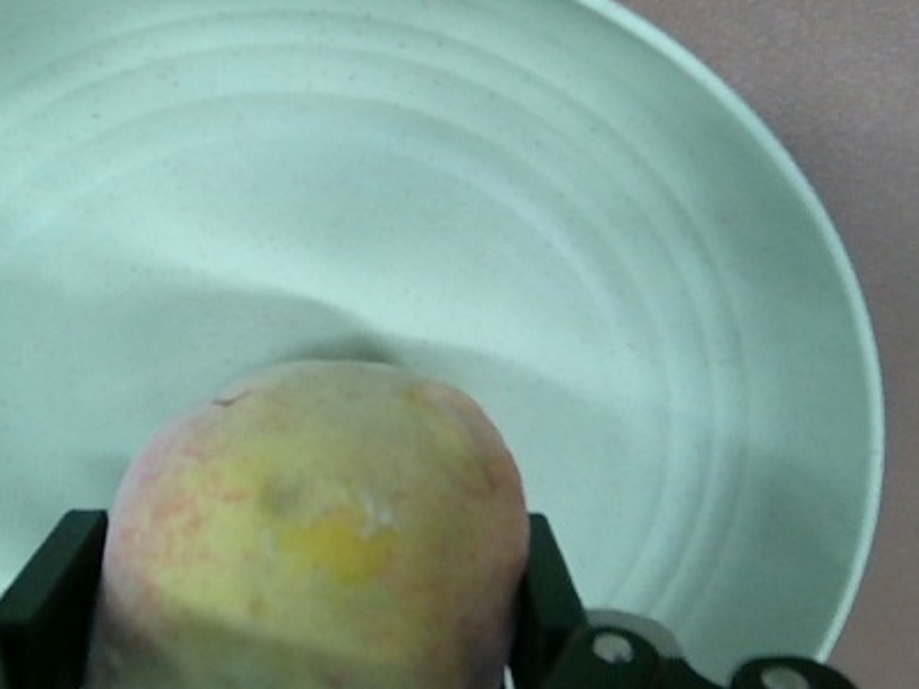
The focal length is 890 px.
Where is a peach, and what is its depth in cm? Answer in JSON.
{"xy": [314, 556], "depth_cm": 11.6}
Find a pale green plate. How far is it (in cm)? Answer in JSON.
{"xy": [162, 160], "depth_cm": 16.0}
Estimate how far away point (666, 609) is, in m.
0.188
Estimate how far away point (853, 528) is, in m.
0.169
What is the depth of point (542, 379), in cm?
17.8
